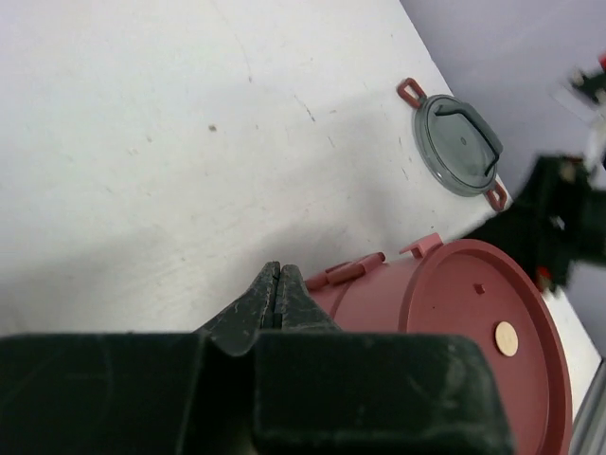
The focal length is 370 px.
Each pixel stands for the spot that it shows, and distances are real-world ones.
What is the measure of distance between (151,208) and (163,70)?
0.125m

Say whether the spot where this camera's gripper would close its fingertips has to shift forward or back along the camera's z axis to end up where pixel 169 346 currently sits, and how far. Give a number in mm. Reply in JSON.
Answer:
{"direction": "back", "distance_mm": 116}

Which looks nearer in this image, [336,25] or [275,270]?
[275,270]

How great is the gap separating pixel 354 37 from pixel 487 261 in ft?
1.140

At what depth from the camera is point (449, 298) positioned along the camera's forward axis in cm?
21.6

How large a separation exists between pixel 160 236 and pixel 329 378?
0.858ft

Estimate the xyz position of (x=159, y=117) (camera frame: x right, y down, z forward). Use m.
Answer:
(-0.110, -0.092, 0.299)

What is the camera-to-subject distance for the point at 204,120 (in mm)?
319

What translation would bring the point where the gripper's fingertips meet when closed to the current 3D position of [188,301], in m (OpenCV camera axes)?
(-0.072, 0.034, 0.120)

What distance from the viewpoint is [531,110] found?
519 millimetres

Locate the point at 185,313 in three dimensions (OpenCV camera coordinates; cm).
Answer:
(-7.9, 5.9, 26.5)

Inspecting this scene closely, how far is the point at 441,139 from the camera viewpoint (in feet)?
1.513

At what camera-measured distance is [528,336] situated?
240 millimetres

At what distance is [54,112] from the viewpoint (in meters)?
0.259

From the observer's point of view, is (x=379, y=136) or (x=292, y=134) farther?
(x=379, y=136)

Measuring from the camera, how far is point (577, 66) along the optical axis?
468 mm

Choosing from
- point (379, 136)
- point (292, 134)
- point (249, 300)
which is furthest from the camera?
point (379, 136)

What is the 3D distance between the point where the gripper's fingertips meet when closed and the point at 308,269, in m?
0.180

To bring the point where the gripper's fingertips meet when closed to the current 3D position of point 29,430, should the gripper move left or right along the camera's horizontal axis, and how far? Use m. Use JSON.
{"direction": "left", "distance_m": 0.016}

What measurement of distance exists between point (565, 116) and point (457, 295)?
43.1cm

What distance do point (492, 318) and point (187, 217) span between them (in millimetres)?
223

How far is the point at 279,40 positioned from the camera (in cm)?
39.3

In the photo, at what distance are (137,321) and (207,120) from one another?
6.87 inches

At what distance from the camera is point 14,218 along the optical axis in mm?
230

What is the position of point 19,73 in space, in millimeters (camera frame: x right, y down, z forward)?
(-192, -109, 255)

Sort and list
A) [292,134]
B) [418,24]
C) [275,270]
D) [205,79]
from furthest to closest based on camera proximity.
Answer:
[418,24] > [292,134] > [205,79] > [275,270]

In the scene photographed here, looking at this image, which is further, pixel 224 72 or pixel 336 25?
pixel 336 25
